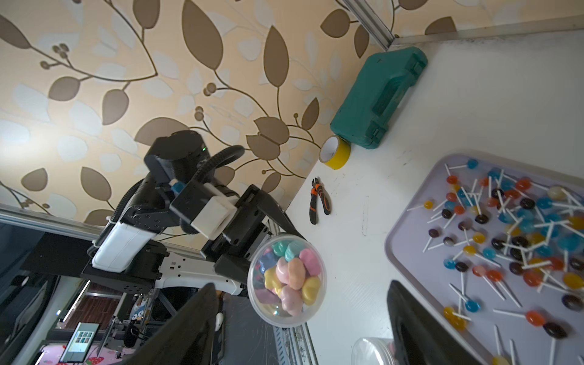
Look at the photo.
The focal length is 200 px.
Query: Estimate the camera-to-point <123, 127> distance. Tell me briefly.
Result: Somewhere near 60.9 cm.
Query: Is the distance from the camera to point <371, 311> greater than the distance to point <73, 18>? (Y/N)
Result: N
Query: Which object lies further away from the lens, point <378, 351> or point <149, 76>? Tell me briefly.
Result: Point <149, 76> is further.
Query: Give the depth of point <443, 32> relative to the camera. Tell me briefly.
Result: It's 45.5 cm away.
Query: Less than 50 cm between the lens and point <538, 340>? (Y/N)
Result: Y
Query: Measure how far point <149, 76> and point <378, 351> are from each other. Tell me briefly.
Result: Just about 76.3 cm.
